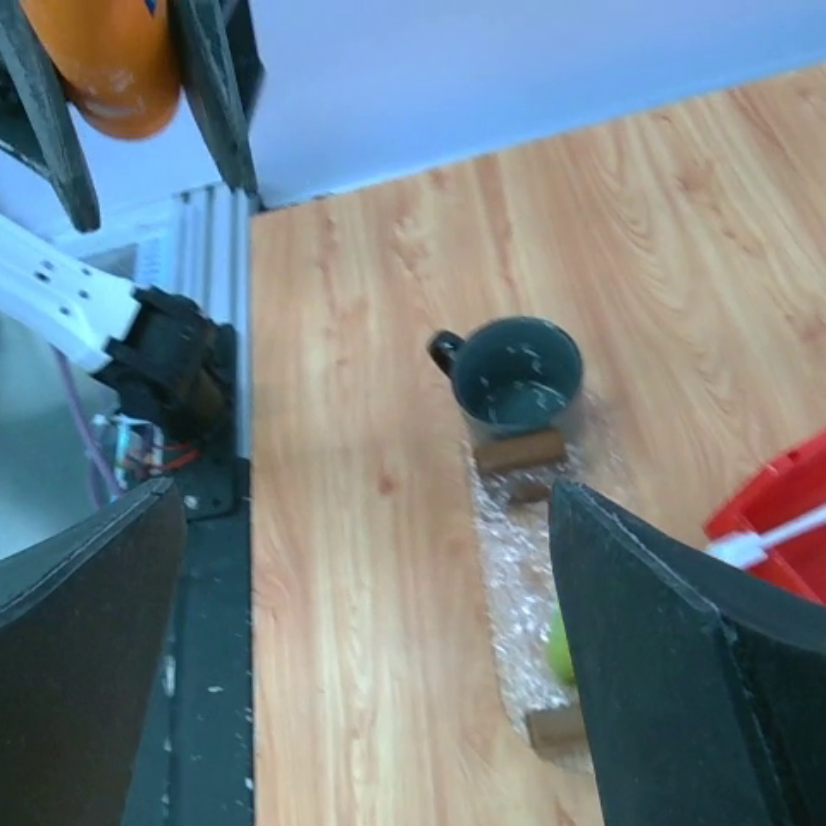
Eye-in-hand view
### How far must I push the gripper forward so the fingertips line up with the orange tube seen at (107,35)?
5.8 cm

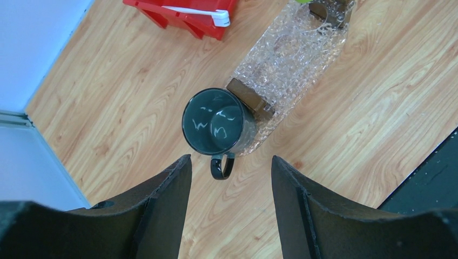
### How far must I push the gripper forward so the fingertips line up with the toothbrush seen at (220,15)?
28.4 cm

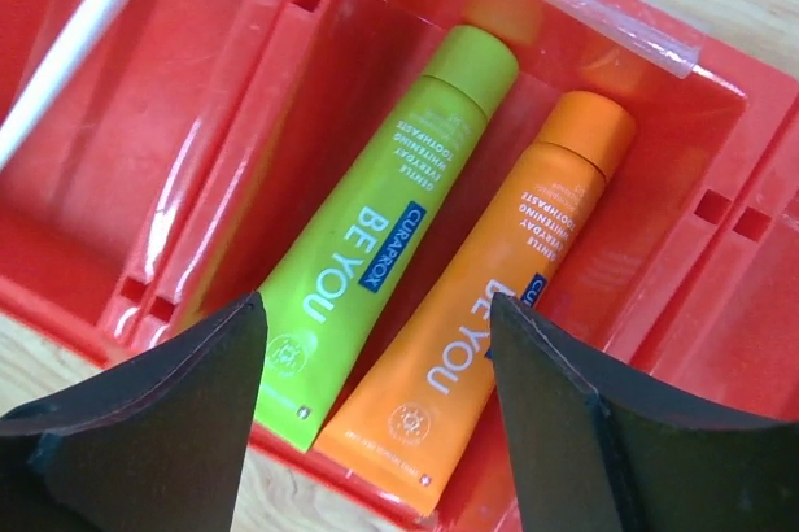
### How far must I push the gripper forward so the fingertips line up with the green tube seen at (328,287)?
2.3 cm

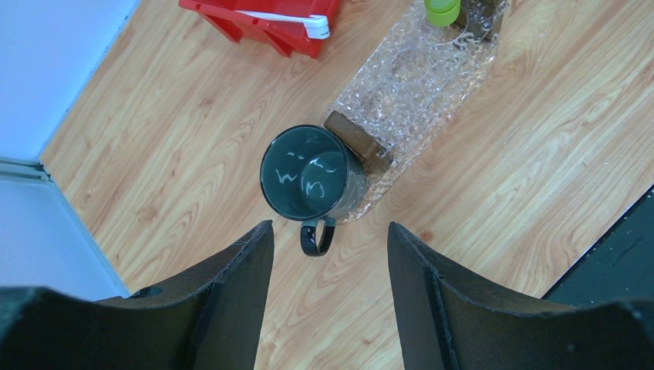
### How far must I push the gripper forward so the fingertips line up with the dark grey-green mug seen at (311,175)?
17.9 cm

